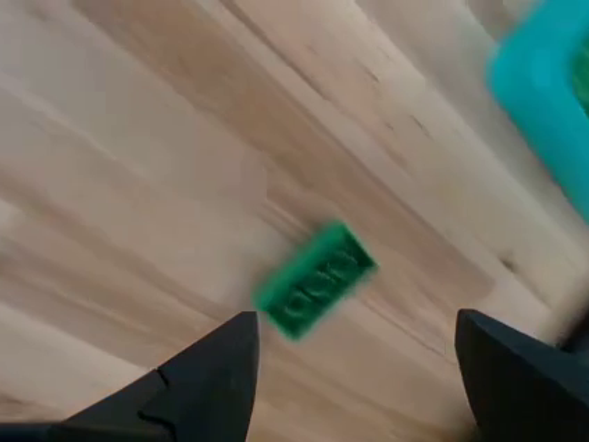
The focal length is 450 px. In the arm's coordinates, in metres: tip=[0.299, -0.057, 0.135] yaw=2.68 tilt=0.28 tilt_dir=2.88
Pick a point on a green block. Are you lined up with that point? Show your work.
Green block: pixel (303, 291)
Where the gripper would land: (266, 207)
Offset right in the picture ≈ 0.017 m
Offset up in the picture ≈ -0.045 m
Picture right, in the arm's axes = (cos(yaw), sin(yaw)) = (cos(2.68), sin(2.68)) = (-0.895, 0.445)
Picture up, in the arm's axes = (-sin(yaw), cos(yaw)) = (-0.445, -0.895)
Move = offset right · picture right + offset up · picture up = 0.017 · (-0.895, 0.445) + (-0.045) · (-0.445, -0.895) = (0.005, 0.048) m
New position = tip + move = (0.299, -0.057) + (0.005, 0.048) = (0.304, -0.009) m
Distance to move = √(0.005² + 0.048²) = 0.048 m
Lined up (within 0.02 m)? 0.048 ≥ 0.02, so no
